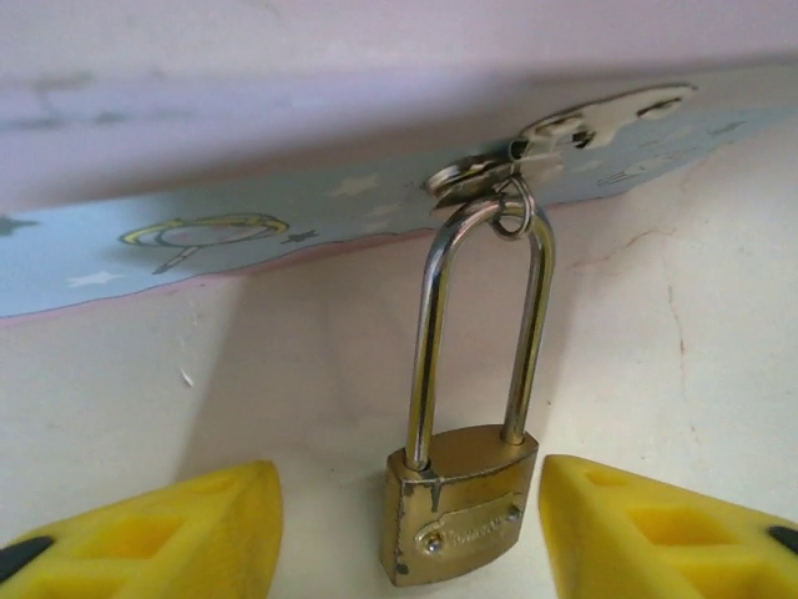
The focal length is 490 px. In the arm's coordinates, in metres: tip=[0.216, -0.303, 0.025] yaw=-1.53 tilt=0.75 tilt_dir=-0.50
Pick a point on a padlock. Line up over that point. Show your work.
Padlock: pixel (458, 483)
Where the gripper would land: (407, 481)
Offset right in the image ≈ 0.003 m
Offset up in the image ≈ 0.001 m
Image right, in the arm's axes = (cos(yaw), sin(yaw)) = (cos(-1.53), sin(-1.53)) = (0.041, -0.999)
Image up, in the arm's axes = (-sin(yaw), cos(yaw)) = (0.999, 0.041)
Move = offset right × image right + offset up × image up = 0.003 × (0.041, -0.999) + 0.001 × (0.999, 0.041) = (0.001, -0.003) m
Target = tip + move = (0.216, -0.303) + (0.001, -0.003) = (0.217, -0.306) m
Length of the move = √(0.001² + (-0.003)²) = 0.003 m
Lined up before moving (within 0.02 m)? 0.003 < 0.02, so yes
